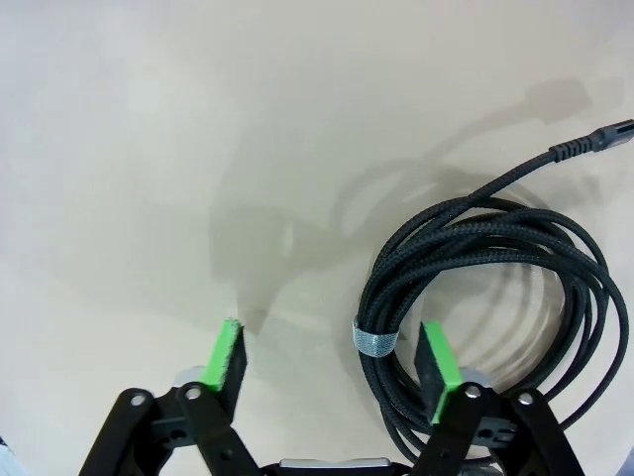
Could you estimate how far the desk at (130, 149) is from the camera? (Unit: centimeters)
13.4 centimetres

How far does the camera sit from the point at (186, 283)? (Unit: centimeters)
15.1 centimetres

Depth of the point at (142, 117) from the viewer? (Unit: centimeters)
13.0 centimetres

does the point at (220, 310) sit closer to the lens than the point at (441, 59) does
Reply YES or NO.
NO

What is the depth value of the point at (608, 81)? (Unit: centimeters)
11.3 centimetres

camera to the point at (534, 327) distance pls
(Unit: centimeters)
15.1 centimetres

Please verify whether the lens is less than 6 centimetres from the point at (554, 157). Reply YES or NO.
NO

